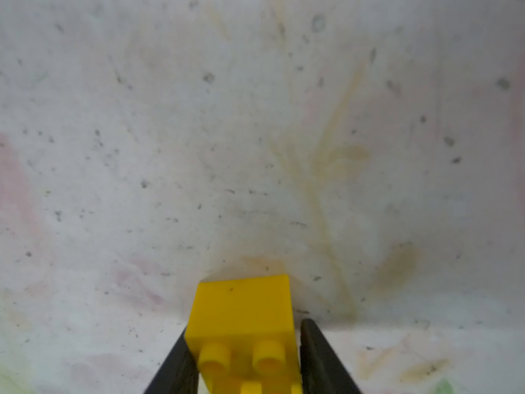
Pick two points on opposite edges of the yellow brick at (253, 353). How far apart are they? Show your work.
Physical span: about 3.0 cm
Edges: (196, 361), (297, 348)
Apparent span = sqrt((297 - 196)^2 + (361 - 348)^2) = 102 px
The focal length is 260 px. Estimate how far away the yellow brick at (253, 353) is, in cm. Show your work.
Distance = focal length * physical span / apparent span = 260 * 3.0 / 102 = 7.6 cm
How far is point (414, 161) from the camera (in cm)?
6.8
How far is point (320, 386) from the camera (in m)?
0.073
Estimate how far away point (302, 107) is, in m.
0.063
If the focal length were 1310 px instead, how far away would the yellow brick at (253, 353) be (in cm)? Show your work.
Distance = focal length * physical span / apparent span = 1310 * 3.0 / 102 = 38.5 cm
